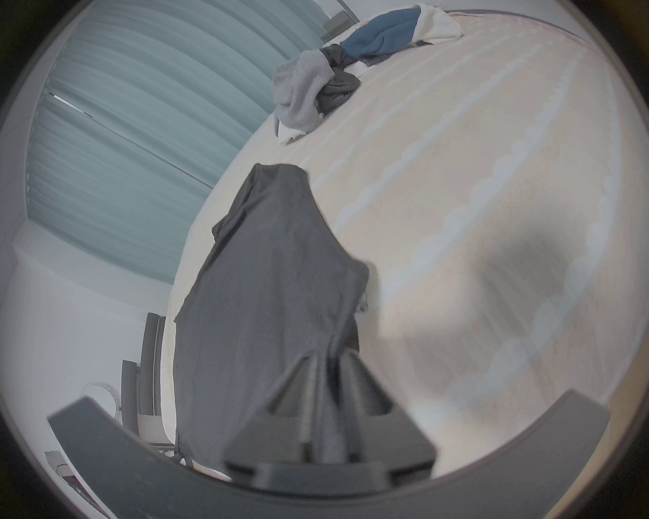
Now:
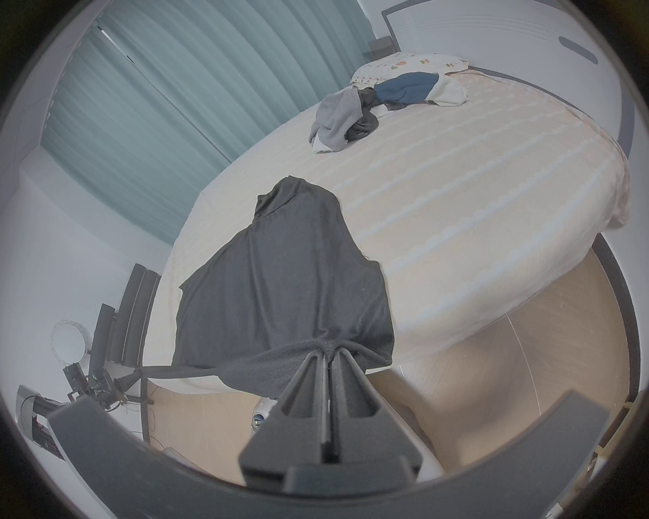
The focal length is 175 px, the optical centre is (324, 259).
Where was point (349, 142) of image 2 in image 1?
[325, 114]
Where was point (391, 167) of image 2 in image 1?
[405, 120]
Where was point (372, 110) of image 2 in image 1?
[347, 70]
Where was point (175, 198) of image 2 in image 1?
[169, 238]
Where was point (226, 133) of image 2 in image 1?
[201, 159]
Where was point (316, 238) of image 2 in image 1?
[296, 292]
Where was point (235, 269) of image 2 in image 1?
[206, 339]
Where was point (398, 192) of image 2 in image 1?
[443, 157]
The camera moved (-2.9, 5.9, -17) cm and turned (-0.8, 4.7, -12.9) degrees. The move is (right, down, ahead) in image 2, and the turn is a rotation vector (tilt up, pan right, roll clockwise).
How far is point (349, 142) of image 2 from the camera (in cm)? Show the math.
Same point in image 1: (325, 114)
Lens distortion: too large to triangulate
Depth by eye: about 45.7 cm
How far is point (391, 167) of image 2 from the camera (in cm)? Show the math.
Same point in image 1: (405, 120)
Lens distortion: too large to triangulate
Depth by eye: about 32.8 cm
